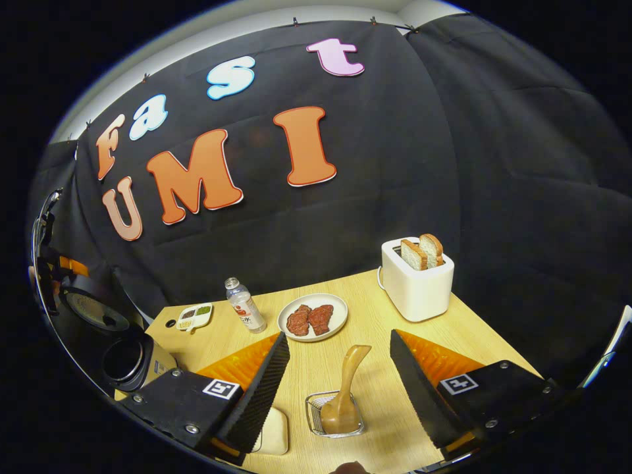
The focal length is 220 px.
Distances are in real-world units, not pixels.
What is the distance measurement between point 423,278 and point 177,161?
2.844ft

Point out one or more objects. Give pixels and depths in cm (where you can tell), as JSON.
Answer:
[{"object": "boxy white toaster", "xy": [417, 280], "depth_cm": 37.8}, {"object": "small wire chopstick holder", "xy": [316, 413]}, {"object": "round white plate", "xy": [313, 316], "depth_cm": 55.5}]

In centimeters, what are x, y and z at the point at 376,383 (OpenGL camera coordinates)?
(10.7, -31.6, -30.0)

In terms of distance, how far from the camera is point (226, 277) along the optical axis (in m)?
0.800

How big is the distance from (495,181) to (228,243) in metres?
0.972

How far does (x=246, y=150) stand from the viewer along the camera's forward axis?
62.6 centimetres

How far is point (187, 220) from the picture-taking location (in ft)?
2.308

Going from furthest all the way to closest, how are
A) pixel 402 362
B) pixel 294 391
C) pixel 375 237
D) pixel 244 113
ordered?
pixel 375 237
pixel 244 113
pixel 294 391
pixel 402 362

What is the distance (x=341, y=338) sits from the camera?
1.505 ft

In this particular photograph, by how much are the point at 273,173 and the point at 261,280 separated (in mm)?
463

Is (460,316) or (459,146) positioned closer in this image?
(460,316)

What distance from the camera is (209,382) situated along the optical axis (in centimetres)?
6.7

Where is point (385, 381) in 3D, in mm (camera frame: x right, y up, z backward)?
(125, -311, -298)

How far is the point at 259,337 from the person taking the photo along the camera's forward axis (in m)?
0.531

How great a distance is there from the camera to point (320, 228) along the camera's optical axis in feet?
2.431

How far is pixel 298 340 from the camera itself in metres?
0.472

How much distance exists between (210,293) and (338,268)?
1.876ft

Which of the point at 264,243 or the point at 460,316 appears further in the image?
the point at 264,243
